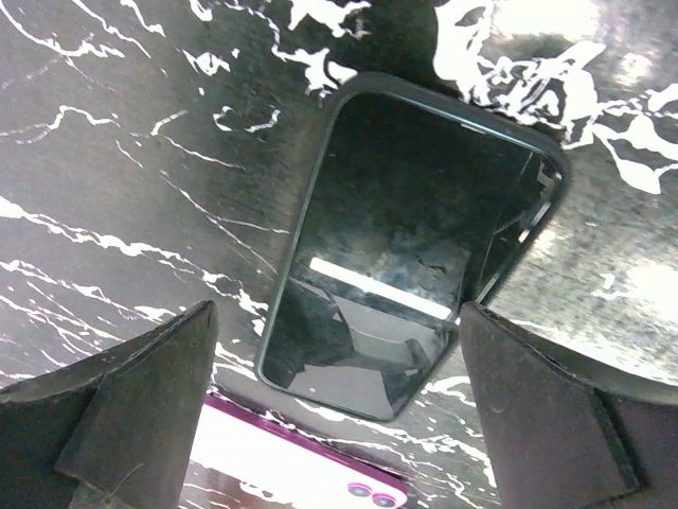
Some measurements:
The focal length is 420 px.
How far forward is the dark phone case near 431,101, measured from the fingertips along where the gripper points?
About 2.5 centimetres.
do i go right to grab the dark phone case near 431,101? (Y/N)
Y.
How far to the side of the end effector does the purple phone near 279,466 lie?
Left: 3.8 centimetres.
